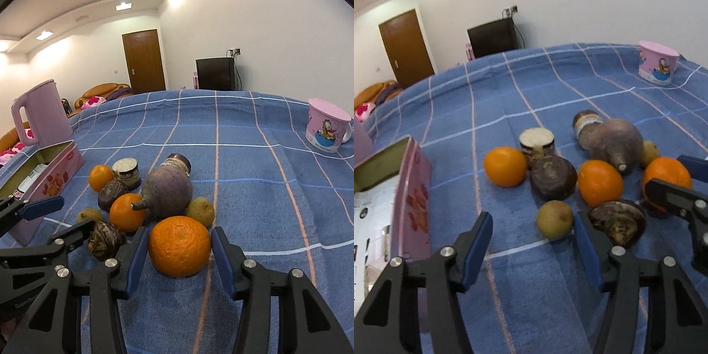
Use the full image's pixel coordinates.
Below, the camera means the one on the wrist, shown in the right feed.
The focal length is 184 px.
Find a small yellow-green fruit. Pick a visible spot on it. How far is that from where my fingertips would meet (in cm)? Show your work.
Where the fingertips would meet: pixel (532, 217), depth ≈ 13.1 cm
Small yellow-green fruit: pixel (554, 219), depth ≈ 11.2 cm
Ahead = object depth − fingertip depth = 11.2 − 13.1 = -1.9 cm
Right of the fingertips ≈ 1.4 cm
Down from the fingertips ≈ -0.3 cm
Distance = √(ahead² + right² + down²) = √((-1.9)² + 1.4² + (-0.3)²) = 2.4 cm
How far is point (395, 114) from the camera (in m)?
0.32
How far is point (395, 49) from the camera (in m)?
2.42
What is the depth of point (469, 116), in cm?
27.6
